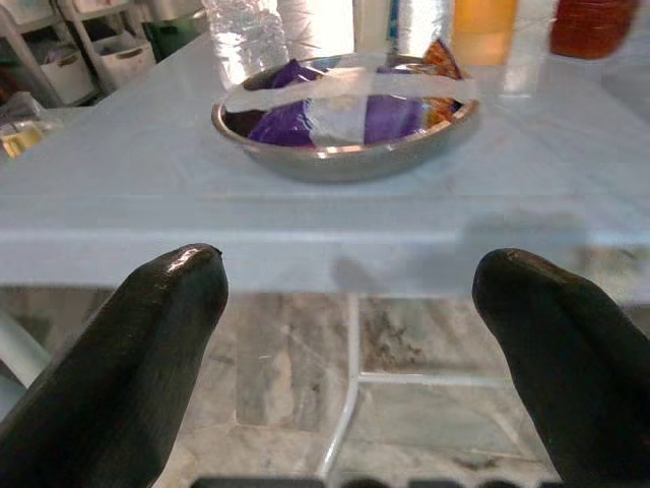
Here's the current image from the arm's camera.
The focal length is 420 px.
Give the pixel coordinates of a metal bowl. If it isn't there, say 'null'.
column 343, row 164
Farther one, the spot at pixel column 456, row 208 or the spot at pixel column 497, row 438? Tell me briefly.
Farther: the spot at pixel column 497, row 438
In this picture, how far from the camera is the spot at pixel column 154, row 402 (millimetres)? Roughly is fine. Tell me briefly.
The depth is 65 mm.
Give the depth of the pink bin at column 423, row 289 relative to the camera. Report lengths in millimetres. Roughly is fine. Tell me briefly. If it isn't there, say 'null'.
null
